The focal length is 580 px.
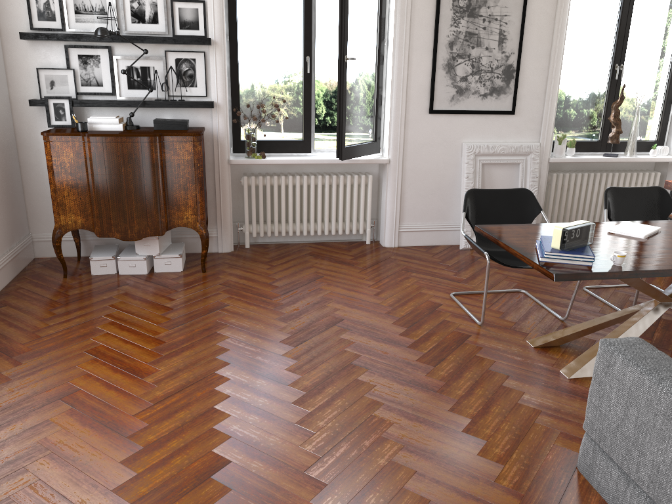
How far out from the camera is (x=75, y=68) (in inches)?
195

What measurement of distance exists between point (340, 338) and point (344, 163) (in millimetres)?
2461

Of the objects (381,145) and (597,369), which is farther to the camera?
(381,145)

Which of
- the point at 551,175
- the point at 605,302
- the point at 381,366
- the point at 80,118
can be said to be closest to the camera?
the point at 381,366

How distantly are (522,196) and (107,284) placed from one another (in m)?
3.41

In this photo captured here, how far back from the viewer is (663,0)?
6.00 metres

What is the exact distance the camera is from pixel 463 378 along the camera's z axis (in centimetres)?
341

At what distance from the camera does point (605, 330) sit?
4.11 m

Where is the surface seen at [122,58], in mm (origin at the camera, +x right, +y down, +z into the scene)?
(-1836, -1770, 5000)

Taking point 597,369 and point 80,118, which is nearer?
point 597,369

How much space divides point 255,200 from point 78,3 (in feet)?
7.32

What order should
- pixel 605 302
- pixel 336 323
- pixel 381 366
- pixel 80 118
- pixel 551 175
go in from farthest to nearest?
pixel 551 175 → pixel 80 118 → pixel 605 302 → pixel 336 323 → pixel 381 366

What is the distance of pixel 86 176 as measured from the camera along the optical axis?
4.67 metres

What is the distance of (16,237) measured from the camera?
5.01 m

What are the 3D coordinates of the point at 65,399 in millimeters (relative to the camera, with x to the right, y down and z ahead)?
(-1447, 720, 3111)

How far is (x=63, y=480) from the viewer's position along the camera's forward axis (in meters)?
2.50

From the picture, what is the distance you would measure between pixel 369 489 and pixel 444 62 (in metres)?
4.27

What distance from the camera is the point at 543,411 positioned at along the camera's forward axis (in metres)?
3.10

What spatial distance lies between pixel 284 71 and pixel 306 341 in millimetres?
2938

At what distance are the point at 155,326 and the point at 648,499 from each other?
3.07 meters

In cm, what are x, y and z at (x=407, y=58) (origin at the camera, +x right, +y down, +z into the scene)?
(67, -193, 543)

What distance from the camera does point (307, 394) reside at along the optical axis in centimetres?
321

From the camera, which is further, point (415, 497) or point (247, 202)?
point (247, 202)
